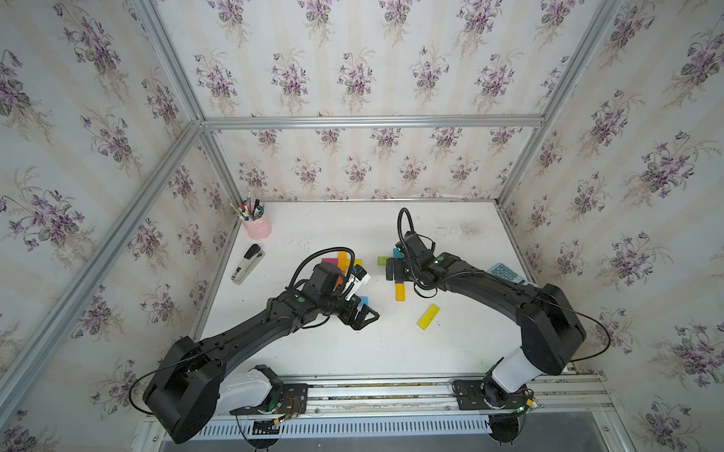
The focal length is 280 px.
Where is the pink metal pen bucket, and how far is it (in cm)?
(259, 229), 104.6 cm
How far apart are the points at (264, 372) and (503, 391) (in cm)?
56.2
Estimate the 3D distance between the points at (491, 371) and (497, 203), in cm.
83.4
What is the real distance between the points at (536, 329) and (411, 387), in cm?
46.0
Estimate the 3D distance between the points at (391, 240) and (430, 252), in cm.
41.3
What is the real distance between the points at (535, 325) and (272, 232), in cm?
95.5
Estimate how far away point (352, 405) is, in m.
0.74
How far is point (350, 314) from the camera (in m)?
0.70
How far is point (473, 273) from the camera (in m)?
0.57
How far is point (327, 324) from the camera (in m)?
0.73
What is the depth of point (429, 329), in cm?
88.1
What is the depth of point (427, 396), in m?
0.77
